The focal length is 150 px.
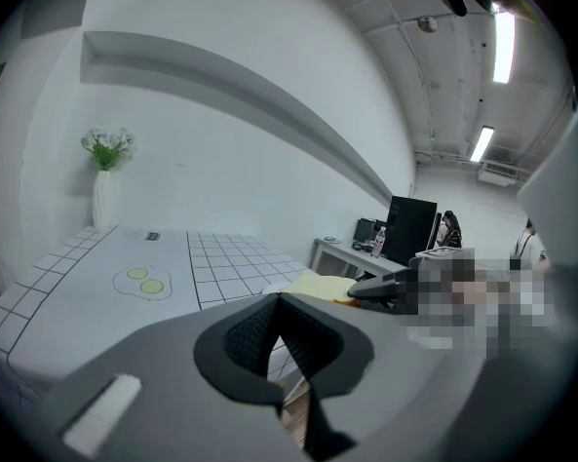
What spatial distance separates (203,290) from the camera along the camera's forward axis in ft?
0.862

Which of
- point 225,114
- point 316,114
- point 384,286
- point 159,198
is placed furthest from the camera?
point 316,114

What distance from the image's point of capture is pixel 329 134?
80.2 cm

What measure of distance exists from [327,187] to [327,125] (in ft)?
1.518

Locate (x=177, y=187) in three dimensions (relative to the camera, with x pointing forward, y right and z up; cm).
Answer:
(48.5, -44.4, 17.1)

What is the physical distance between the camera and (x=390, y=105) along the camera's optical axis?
51.32 inches

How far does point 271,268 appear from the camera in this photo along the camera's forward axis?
0.454m

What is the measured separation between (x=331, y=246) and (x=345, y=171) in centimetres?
66.4

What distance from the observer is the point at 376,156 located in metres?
1.228

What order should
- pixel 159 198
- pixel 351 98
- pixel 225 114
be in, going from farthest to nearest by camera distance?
pixel 351 98 > pixel 225 114 > pixel 159 198

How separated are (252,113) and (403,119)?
9.004 feet

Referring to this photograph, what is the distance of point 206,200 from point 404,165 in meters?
3.150

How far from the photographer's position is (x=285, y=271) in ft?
1.505

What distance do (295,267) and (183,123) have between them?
712mm

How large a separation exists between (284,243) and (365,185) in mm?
1193

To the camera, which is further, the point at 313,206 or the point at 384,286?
the point at 313,206

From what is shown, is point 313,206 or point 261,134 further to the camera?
point 313,206

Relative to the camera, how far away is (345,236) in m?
1.495

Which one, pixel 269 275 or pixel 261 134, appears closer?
pixel 269 275

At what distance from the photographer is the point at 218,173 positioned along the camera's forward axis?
22.69 inches

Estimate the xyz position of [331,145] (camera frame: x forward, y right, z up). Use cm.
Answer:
(96.2, 31.9, 62.1)

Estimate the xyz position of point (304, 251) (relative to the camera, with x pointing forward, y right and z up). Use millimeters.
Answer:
(1117, 119, -161)

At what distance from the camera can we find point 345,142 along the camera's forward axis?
866 mm
